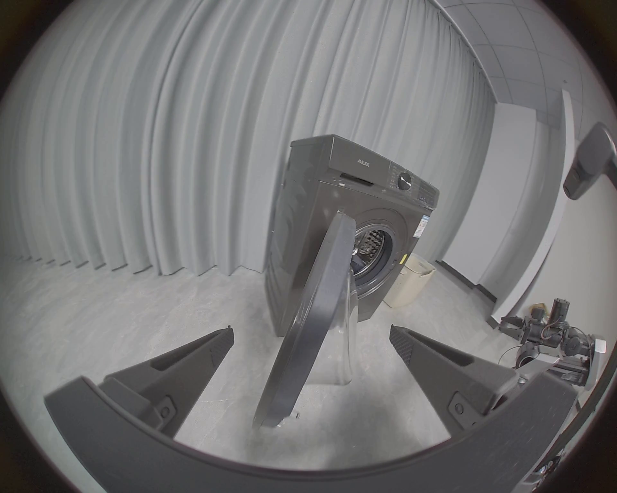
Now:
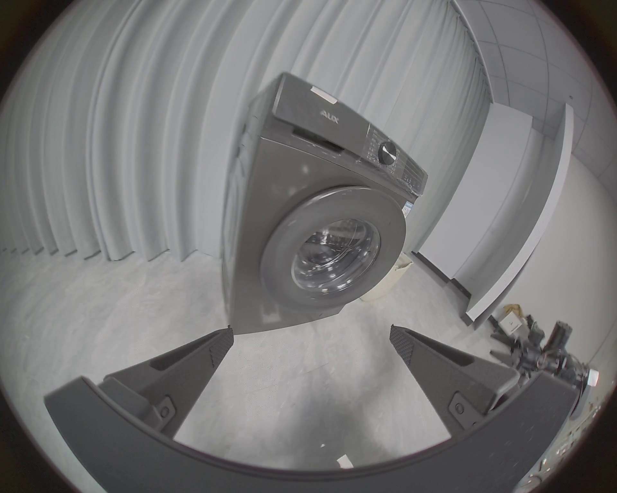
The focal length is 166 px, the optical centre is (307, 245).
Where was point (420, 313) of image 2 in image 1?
[446, 318]
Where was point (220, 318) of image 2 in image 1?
[267, 323]
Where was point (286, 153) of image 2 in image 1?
[335, 191]
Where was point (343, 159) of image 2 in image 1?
[374, 191]
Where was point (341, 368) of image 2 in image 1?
[374, 366]
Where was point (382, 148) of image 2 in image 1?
[400, 178]
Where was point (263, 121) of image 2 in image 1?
[320, 169]
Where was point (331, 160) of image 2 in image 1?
[365, 193]
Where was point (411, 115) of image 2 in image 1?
[422, 133]
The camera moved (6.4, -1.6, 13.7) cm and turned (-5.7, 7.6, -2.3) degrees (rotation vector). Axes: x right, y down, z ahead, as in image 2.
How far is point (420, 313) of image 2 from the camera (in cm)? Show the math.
Match in image 1: (446, 318)
Lens distortion: too large to triangulate
Depth: about 120.0 cm
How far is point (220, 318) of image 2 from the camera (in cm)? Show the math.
Match in image 1: (267, 323)
Lens distortion: too large to triangulate
Depth: about 65.3 cm
